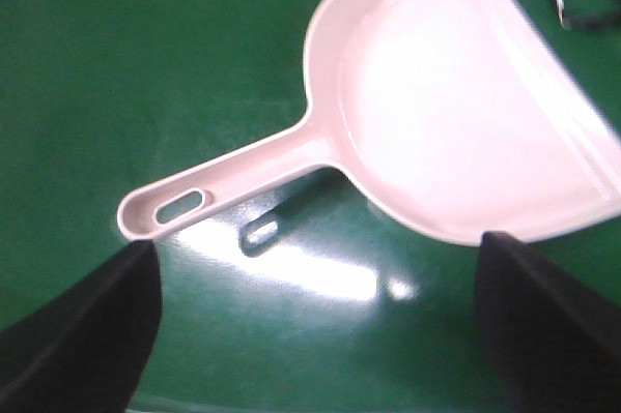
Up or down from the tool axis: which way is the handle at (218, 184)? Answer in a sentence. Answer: In the gripper's own frame, the vertical direction toward the handle at (218, 184) is down.
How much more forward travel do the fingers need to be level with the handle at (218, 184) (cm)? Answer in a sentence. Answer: The approach-axis offset between the TCP and the handle at (218, 184) is 16.7 cm.
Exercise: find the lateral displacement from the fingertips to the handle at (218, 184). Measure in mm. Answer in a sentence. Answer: The horizontal offset in the image from the tool tip to the handle at (218, 184) is 54 mm to the left.
